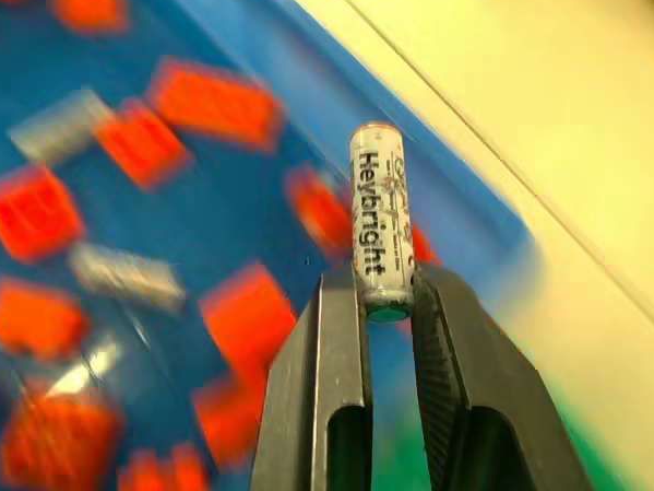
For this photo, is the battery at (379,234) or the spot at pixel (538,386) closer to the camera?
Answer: The spot at pixel (538,386)
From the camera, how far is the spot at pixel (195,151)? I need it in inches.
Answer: 8.4 inches
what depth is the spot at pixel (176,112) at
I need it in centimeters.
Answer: 22.0 centimeters
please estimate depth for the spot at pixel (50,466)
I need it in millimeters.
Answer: 155 millimeters
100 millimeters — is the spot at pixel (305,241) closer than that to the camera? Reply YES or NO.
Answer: NO
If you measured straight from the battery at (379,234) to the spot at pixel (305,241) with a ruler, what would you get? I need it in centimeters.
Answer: 10.2 centimeters
